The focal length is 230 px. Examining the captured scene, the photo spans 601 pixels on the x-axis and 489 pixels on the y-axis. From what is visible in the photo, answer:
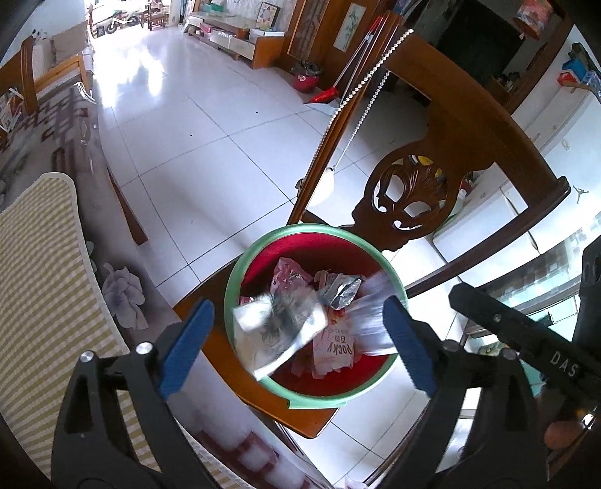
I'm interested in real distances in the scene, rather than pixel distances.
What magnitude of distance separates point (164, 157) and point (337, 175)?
41.20 inches

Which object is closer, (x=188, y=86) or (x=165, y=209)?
(x=165, y=209)

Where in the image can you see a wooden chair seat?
[220, 360]

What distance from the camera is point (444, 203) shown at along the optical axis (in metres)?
0.361

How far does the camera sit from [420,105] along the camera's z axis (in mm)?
2535

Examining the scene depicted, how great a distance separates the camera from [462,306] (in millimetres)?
118

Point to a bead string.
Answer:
(357, 89)

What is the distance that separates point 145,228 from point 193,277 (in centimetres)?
34.0

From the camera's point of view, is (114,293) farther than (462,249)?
No

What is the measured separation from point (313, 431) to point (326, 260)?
39.5 cm

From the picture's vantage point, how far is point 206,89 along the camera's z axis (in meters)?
1.499

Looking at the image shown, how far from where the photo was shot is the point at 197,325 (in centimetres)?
9.3

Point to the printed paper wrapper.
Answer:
(278, 331)

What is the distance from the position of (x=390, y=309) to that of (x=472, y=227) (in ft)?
4.502

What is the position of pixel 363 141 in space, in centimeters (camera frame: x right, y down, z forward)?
(49.5, -73.5, 164.6)

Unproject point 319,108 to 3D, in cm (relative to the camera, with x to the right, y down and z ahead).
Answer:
(16.7, -102.9, 167.3)

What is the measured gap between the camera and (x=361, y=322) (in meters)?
0.318

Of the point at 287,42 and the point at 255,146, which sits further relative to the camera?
the point at 287,42

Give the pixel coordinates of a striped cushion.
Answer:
(41, 286)

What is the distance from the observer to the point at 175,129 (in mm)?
1220

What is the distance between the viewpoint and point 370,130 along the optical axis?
69.27 inches
